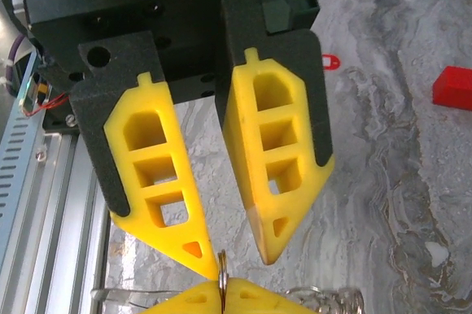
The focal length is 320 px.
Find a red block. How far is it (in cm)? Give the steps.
Position in the image: (456, 89)
Endpoints: (454, 106), (459, 67)
Span in pixels = √((459 - 454)² + (106 - 67)²) = 39 px
Actual span ≈ 3.9 cm
Depth = focal length × actual span / span in pixels = 320 × 3.9 / 39 = 32.0 cm
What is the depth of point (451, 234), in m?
0.280
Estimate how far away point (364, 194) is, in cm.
30.3
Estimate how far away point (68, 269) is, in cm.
28.5
